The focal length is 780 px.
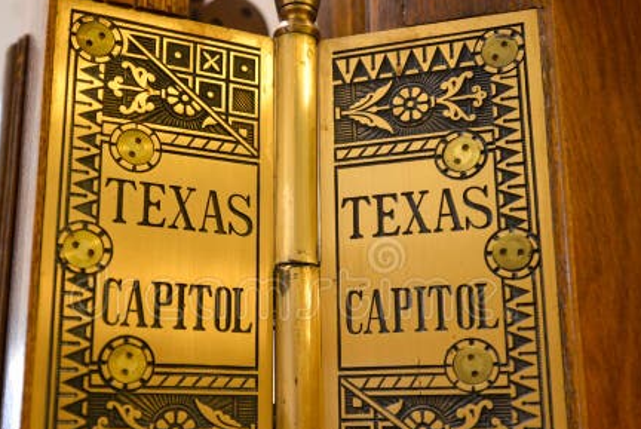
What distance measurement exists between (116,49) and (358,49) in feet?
0.46

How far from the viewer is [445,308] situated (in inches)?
16.5

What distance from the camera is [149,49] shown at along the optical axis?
0.45m

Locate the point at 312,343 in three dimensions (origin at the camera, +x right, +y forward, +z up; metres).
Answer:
(0.00, 0.43, -0.07)

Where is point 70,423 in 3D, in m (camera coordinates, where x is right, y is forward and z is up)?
(-0.12, 0.38, -0.10)

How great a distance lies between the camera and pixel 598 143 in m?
0.41

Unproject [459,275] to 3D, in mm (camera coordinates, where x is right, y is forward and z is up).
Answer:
(74, 423, -33)

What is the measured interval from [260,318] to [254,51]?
0.16 meters

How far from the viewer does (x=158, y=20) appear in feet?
1.49

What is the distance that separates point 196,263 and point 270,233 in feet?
0.15

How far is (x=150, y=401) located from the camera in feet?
1.30

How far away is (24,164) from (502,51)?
0.90ft

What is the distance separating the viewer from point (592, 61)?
1.37 ft

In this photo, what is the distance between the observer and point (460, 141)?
1.45 ft

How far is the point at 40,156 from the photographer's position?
41 centimetres

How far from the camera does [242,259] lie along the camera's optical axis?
1.44 feet

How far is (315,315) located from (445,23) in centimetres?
18

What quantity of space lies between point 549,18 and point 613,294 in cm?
16
